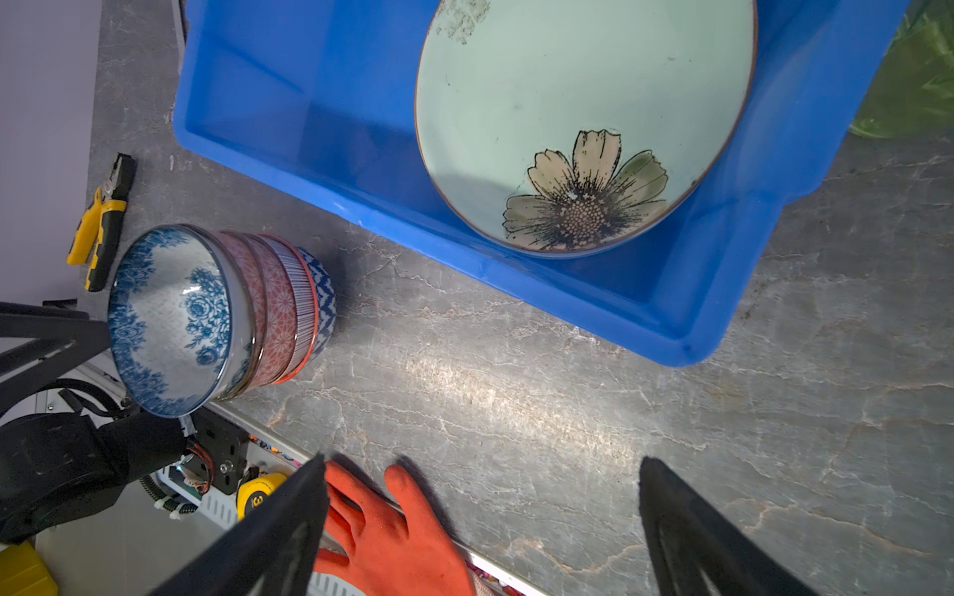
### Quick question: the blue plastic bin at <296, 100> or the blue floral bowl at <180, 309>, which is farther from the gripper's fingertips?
The blue plastic bin

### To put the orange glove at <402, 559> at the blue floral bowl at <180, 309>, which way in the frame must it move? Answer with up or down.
Up

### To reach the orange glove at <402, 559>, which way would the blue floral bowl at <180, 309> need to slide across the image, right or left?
Right

